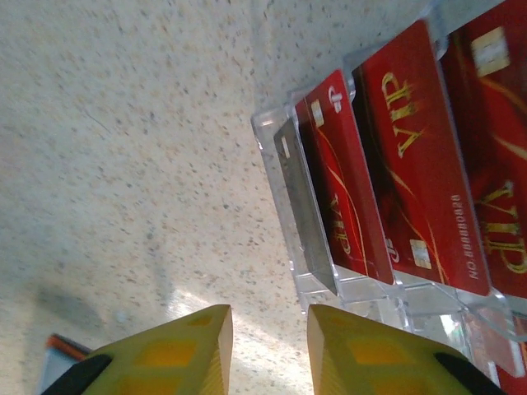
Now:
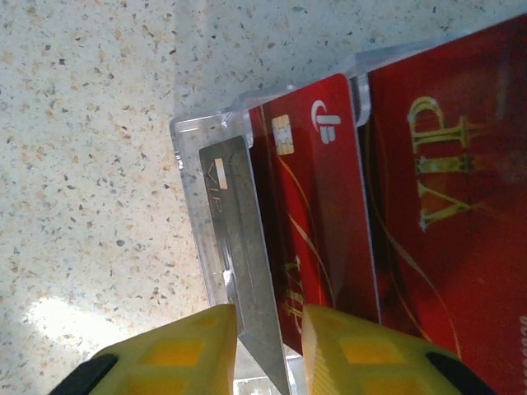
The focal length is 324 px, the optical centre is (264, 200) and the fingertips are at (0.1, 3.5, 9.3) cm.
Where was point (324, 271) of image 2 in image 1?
[351, 202]
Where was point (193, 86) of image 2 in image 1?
[267, 93]
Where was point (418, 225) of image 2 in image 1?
[398, 154]
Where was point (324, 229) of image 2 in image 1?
[347, 173]
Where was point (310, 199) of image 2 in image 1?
[337, 154]
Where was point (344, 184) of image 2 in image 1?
[350, 136]
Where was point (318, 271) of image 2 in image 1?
[348, 202]
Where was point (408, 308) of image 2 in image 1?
[405, 215]
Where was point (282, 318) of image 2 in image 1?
[332, 247]
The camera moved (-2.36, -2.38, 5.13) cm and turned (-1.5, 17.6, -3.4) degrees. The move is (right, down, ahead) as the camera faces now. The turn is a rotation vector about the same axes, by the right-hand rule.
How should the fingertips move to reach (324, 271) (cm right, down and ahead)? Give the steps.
Same point in image 1: (351, 202)
Lens distortion: small
Corrected for the turn = (351, 202) rotated by (1.5, -17.6, 3.4) degrees = (250, 196)
Parallax in y = 196 − 271 = -75 px
Pixels from centre = 196 − 200 = -4 px
Depth = (focal length × move down − pixels from centre × move ahead) / parallax = (324 × (-2.38) − (-4) × 5.13) / (-75) = (-771.12 − (-20.52)) / (-75) = -750.6 / (-75) = 10.0 cm
Right of the camera = (x − centre x) × depth / focal length = (324 − 264) × 10.0 / 324 = 1.9 cm
Down from the camera = (y − centre y) × depth / focal length = (271 − 200) × 10.0 / 324 = 2.2 cm
From the fingertips = (right, down, depth) − fingertips = (1.9, 2.2, 10.0) − (0.1, 3.5, 9.3) = (1.8, -1.3, 0.7) cm
Is that point where the fingertips would close? maybe
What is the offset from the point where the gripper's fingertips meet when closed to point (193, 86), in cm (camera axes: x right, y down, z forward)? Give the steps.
Same point in image 1: (267, 93)
Lens distortion: small
Corrected for the turn = (267, 93) rotated by (1.5, -17.6, 3.4) degrees = (171, 76)
Parallax in x = 171 − 193 = -22 px
Pixels from centre = 171 − 264 = -93 px
Depth = (focal length × move right − pixels from centre × move ahead) / parallax = (324 × (-2.36) − (-93) × 5.13) / (-22) = (-764.64 − (-477.09)) / (-22) = -287.55 / (-22) = 13.1 cm
Right of the camera = (x − centre x) × depth / focal length = (193 − 264) × 13.1 / 324 = -2.9 cm
Down from the camera = (y − centre y) × depth / focal length = (86 − 200) × 13.1 / 324 = -4.6 cm
From the fingertips = (right, down, depth) − fingertips = (-2.9, -4.6, 13.1) − (0.1, 3.5, 9.3) = (-3.0, -8.1, 3.8) cm
Is that point where the fingertips would close? no
